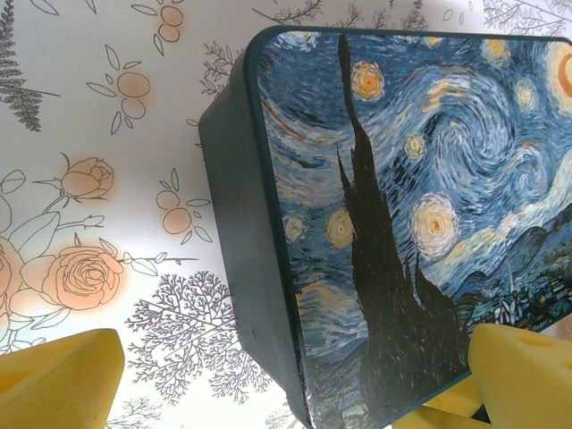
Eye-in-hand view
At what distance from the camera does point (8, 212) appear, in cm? 13.0cm.
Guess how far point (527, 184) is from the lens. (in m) 0.147m.
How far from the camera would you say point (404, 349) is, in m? 0.117m.
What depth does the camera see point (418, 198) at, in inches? 4.7in.
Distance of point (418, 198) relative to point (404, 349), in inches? 2.0in.
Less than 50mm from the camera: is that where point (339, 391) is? No.
